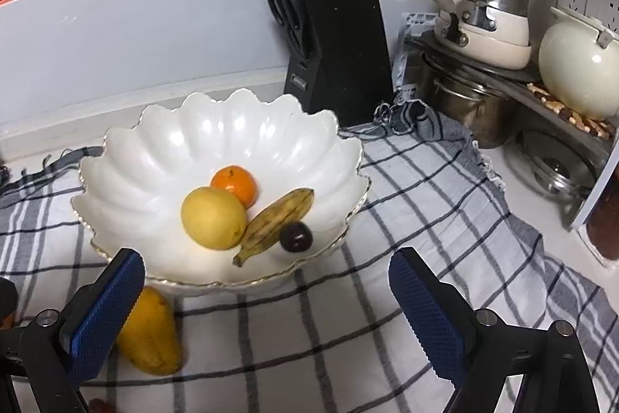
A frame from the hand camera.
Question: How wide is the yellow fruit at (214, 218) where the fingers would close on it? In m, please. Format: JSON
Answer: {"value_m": 0.057}

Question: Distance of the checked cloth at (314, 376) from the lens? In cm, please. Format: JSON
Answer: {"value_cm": 19.3}

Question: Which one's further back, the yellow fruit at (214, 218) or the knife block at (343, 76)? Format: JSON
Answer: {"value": "knife block"}

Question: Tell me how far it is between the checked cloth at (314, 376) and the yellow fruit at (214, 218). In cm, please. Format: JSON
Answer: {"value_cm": 14.9}

